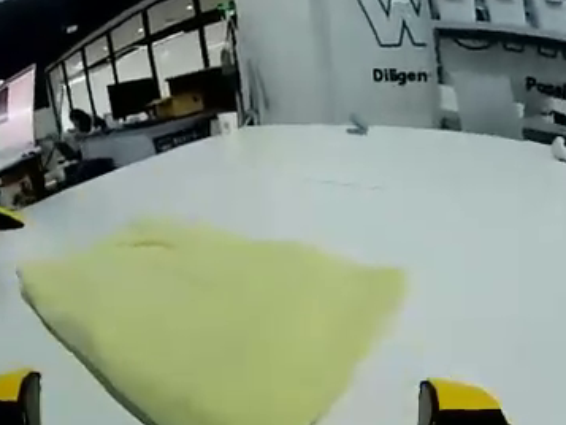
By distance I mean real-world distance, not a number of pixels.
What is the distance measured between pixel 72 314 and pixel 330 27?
114.82 inches

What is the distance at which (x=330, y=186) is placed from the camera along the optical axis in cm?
54.4

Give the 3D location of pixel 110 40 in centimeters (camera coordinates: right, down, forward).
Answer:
(-267.1, -289.8, 442.8)

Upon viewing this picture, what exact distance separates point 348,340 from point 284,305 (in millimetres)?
65

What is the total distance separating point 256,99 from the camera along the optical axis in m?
2.780

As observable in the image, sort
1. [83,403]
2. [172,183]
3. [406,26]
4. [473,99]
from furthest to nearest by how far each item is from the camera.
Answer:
[406,26] → [473,99] → [172,183] → [83,403]

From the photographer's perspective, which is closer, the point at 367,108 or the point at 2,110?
the point at 2,110

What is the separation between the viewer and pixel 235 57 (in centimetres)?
264.3

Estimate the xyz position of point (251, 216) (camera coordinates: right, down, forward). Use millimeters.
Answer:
(-43, 5, 453)

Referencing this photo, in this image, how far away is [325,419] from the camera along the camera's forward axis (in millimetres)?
165

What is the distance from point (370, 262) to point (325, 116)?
256.7 cm

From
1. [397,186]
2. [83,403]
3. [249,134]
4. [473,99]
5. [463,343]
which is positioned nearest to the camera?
[83,403]

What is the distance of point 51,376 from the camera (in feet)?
0.614

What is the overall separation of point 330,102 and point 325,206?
8.183ft

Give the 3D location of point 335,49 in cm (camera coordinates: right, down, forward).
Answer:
(49.7, -138.2, 262.2)

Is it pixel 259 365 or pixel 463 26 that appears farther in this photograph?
pixel 463 26

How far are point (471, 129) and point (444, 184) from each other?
1184mm

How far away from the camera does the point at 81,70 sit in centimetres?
483.7

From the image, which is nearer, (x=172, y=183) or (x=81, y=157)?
(x=172, y=183)

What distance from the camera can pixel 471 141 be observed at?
82.4cm

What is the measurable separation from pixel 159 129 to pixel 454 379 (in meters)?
2.455

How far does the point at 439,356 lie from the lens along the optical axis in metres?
0.199

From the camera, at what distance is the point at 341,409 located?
0.171 metres
